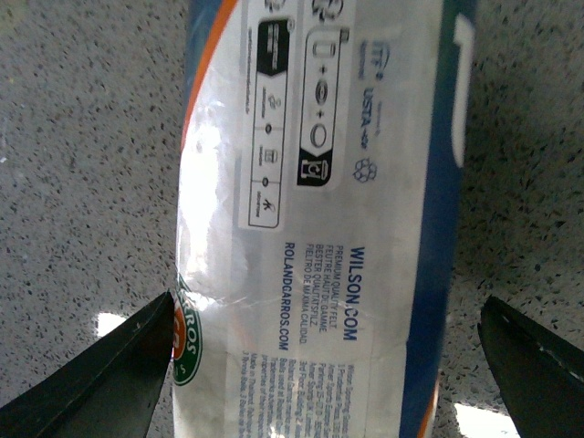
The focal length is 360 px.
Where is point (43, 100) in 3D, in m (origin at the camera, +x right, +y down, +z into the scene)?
(-0.128, -0.063, 0.185)

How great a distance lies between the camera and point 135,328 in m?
0.083

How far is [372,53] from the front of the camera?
0.216 feet

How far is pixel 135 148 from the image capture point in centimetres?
16.9

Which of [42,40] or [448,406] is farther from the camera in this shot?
[42,40]

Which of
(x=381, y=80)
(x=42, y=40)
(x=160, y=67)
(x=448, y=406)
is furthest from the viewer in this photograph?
(x=42, y=40)

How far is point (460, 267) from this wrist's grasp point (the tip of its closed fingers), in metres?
0.063

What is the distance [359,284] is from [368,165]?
0.024 metres

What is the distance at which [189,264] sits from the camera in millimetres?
82

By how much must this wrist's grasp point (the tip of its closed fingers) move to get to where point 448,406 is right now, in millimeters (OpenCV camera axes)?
(52, 47, 37)

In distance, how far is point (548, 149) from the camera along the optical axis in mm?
120

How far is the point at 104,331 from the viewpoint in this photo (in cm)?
18.2

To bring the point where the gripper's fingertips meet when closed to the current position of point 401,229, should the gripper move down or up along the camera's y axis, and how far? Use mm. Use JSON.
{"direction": "up", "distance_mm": 21}

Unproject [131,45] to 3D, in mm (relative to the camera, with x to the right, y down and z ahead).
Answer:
(-74, -82, 165)

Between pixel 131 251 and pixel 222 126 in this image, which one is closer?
pixel 222 126

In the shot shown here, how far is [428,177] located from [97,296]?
17.2 centimetres

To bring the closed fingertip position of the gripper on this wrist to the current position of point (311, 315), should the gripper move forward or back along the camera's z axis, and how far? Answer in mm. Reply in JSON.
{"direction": "back", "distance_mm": 26}

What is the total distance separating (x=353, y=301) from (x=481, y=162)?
0.275 ft

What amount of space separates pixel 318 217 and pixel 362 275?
15 millimetres

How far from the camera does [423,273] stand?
0.076m

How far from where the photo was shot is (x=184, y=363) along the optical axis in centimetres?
8.6

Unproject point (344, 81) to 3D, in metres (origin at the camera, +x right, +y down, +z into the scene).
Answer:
(0.010, -0.026, 0.067)

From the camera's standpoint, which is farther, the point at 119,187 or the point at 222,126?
the point at 119,187

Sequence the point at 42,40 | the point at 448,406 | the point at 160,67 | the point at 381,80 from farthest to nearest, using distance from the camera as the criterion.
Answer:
1. the point at 42,40
2. the point at 160,67
3. the point at 448,406
4. the point at 381,80

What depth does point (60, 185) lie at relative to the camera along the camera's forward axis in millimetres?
186

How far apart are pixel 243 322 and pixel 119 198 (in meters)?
0.125

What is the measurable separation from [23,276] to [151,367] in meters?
0.159
